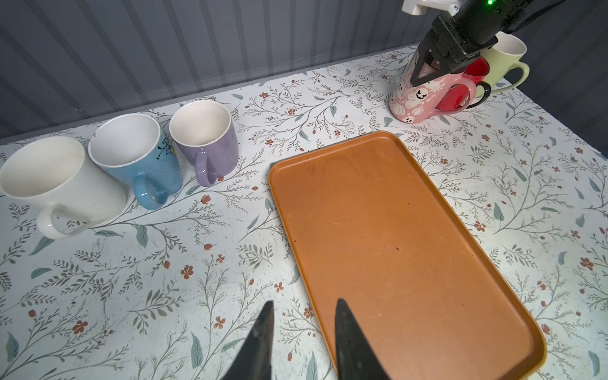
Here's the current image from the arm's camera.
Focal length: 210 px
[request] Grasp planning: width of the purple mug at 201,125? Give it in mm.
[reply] 81 mm
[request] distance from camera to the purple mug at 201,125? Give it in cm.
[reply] 35.2 cm
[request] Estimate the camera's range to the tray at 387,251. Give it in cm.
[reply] 32.4 cm
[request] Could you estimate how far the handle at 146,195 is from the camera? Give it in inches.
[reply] 10.1 in
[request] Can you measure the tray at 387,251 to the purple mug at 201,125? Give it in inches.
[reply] 13.8 in
